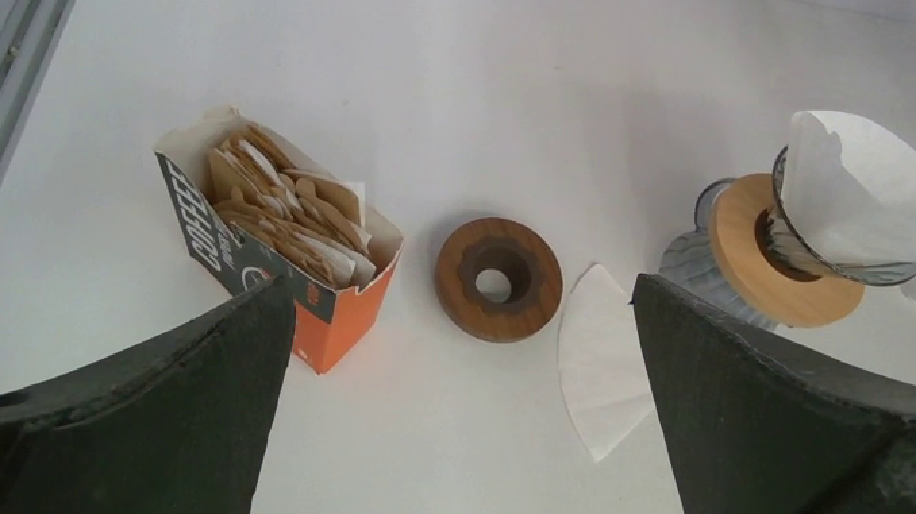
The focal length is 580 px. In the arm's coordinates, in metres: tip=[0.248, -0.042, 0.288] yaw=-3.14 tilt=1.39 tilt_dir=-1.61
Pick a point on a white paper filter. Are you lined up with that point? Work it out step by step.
White paper filter: at (874, 211)
Going straight down, the gripper lands at: (377, 445)
Offset right in the picture ≈ 0.259 m
Offset up in the picture ≈ 0.107 m
Picture right, in the arm's axes = (cos(yaw), sin(yaw)) = (cos(-3.14), sin(-3.14)) = (-1.000, -0.002)
Picture up, in the arm's axes = (-sin(yaw), cos(yaw)) = (0.002, -1.000)
Move = offset right · picture right + offset up · picture up = 0.259 · (-1.000, -0.002) + 0.107 · (0.002, -1.000) = (-0.259, -0.108) m
New position = tip + move = (0.248, -0.042) + (-0.259, -0.108) = (-0.011, -0.150) m
Distance to move = √((-0.259)² + (-0.108)²) = 0.281 m
Lined up (within 0.02 m)? 0.281 ≥ 0.02, so no
